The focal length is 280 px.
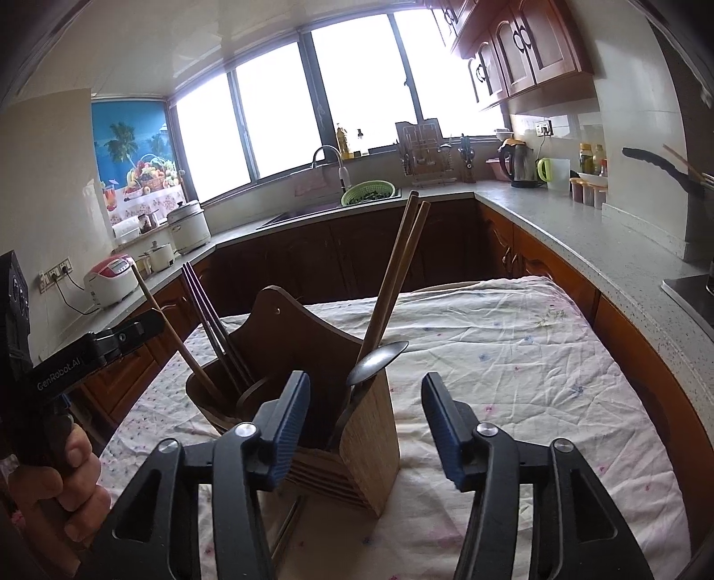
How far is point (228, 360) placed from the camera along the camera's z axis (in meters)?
0.21

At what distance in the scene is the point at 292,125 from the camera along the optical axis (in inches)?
66.74

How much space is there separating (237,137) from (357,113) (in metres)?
0.98

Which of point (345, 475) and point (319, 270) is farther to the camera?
point (319, 270)

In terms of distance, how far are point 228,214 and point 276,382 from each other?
216.3cm

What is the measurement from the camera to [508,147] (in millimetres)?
1039

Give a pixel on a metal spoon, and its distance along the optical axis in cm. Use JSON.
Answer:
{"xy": [380, 357], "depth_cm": 12.9}

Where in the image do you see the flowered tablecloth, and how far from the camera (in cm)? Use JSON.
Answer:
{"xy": [513, 357], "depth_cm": 30.8}

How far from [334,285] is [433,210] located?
2.113 ft

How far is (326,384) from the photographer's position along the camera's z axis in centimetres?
18.7

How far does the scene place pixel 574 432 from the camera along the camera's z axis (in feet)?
0.63

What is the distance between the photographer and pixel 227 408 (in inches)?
7.64

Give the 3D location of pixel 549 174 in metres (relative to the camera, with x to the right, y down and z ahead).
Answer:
(0.776, -0.551, 0.853)

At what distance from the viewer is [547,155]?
3.632ft

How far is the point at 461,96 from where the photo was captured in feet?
4.68

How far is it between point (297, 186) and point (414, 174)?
801mm

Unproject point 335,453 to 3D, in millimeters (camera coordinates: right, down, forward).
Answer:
(-14, 74, 124)

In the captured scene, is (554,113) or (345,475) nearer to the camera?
(345,475)

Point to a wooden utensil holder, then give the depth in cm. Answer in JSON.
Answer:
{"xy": [371, 437], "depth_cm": 15.6}
